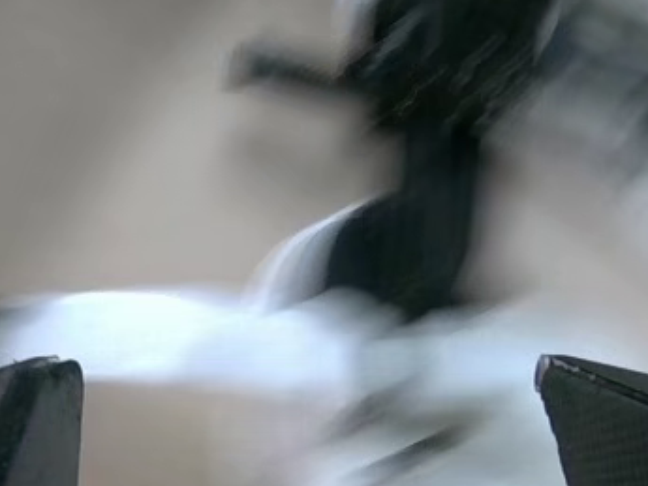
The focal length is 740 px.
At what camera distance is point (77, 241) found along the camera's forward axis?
0.192m

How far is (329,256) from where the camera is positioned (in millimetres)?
179

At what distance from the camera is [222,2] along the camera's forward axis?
0.886ft

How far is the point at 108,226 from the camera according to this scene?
20.0 centimetres

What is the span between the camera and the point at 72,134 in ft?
0.679

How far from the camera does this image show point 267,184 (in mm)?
247

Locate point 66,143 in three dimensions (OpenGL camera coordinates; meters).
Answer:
(-0.073, 0.028, -0.205)

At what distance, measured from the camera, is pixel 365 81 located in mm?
223

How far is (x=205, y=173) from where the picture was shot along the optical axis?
23.3 cm

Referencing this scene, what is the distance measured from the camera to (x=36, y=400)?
75 millimetres
